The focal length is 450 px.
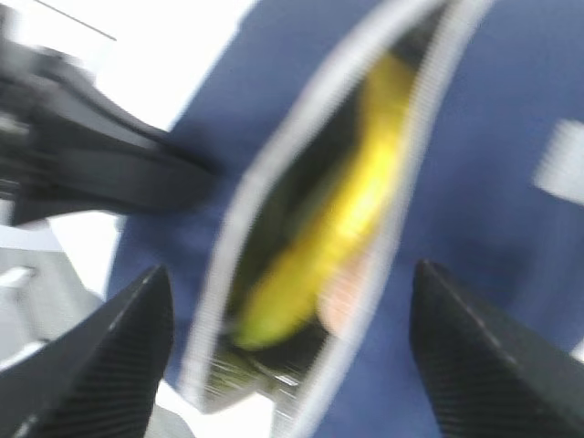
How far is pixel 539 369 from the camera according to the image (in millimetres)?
72

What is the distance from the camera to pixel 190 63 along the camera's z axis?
1.754ft

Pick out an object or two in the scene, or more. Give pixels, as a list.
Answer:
- banana (338, 236)

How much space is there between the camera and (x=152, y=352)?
105 mm

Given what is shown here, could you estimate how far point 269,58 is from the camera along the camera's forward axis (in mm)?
157

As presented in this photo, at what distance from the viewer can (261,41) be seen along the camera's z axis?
159 millimetres

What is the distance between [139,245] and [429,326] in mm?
126

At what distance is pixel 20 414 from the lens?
0.197 ft

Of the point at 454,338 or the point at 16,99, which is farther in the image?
the point at 16,99

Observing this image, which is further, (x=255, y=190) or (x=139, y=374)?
(x=255, y=190)

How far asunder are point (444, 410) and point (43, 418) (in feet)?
0.26

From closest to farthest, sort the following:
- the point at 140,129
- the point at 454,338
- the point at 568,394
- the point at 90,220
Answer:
the point at 568,394, the point at 454,338, the point at 140,129, the point at 90,220

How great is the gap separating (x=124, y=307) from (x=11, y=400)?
30mm

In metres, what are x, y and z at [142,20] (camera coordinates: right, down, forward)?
(-0.206, -0.247, 0.614)

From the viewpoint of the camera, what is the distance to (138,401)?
98mm

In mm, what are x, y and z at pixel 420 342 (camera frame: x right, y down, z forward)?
(31, 35, 112)

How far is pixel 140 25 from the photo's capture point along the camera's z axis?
61.7cm

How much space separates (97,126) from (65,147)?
0.01m
